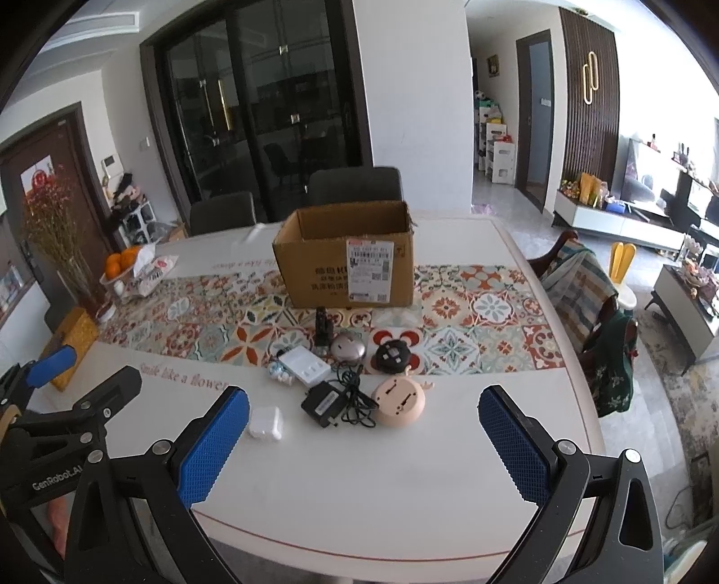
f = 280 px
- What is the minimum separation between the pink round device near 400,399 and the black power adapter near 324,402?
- 3 centimetres
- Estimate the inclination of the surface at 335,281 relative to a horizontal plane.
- 88 degrees
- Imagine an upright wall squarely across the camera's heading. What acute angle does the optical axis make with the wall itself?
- 51 degrees
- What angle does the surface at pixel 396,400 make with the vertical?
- 84 degrees
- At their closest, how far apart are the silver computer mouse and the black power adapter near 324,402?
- 5 centimetres
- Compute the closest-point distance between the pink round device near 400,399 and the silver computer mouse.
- 7 centimetres
